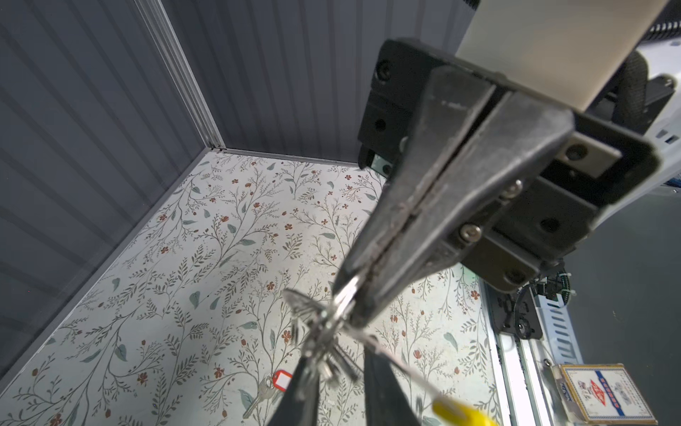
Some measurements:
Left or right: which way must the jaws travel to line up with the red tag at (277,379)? left
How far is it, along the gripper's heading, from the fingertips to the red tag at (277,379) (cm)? about 15.0 centimetres
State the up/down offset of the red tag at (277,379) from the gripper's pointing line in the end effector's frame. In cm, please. 27.1 centimetres down
